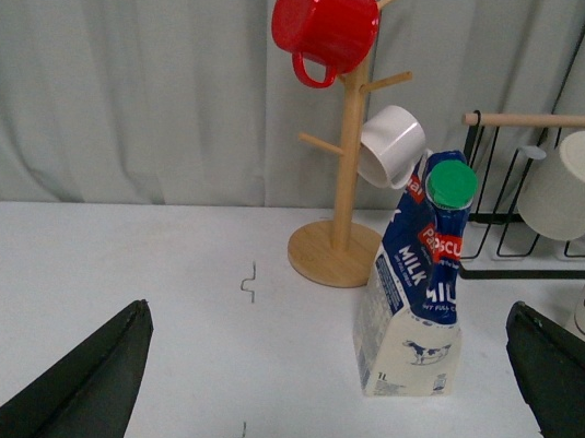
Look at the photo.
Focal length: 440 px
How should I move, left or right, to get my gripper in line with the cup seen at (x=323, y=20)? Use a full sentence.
Compared with the jaws, the cup seen at (x=323, y=20) is off to the right.

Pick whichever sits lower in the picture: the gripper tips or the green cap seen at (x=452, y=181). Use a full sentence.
The gripper tips are lower in the picture.

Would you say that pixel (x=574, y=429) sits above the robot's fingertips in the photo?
No.

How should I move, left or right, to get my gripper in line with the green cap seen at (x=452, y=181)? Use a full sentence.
Compared with the jaws, the green cap seen at (x=452, y=181) is off to the right.

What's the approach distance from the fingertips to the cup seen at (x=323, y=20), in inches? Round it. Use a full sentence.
To be level with the cup seen at (x=323, y=20), the gripper must still advance 12 in.

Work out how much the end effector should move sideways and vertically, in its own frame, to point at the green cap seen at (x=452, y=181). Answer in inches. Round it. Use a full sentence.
The alignment correction needed for the green cap seen at (x=452, y=181) in the gripper's own frame is 4 in to the right and 2 in down.

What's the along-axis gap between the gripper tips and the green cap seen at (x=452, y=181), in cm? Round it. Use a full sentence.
The axial distance from the jaws to the green cap seen at (x=452, y=181) is 17 cm.

